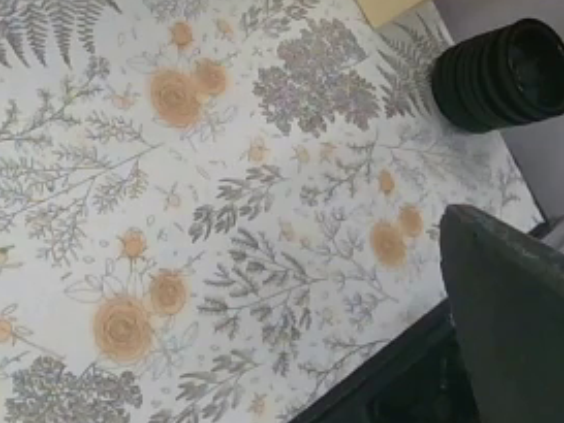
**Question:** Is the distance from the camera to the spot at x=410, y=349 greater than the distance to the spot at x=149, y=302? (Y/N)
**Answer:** Y

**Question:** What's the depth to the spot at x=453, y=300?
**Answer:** 147 mm

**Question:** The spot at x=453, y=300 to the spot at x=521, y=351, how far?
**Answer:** 31 mm

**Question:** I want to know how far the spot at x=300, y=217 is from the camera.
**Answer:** 627 mm

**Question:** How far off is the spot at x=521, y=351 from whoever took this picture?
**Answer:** 116 mm

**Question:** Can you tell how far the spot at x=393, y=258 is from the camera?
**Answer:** 683 mm

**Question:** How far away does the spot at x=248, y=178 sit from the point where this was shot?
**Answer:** 604 mm

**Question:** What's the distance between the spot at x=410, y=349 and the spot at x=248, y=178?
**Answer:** 189 mm

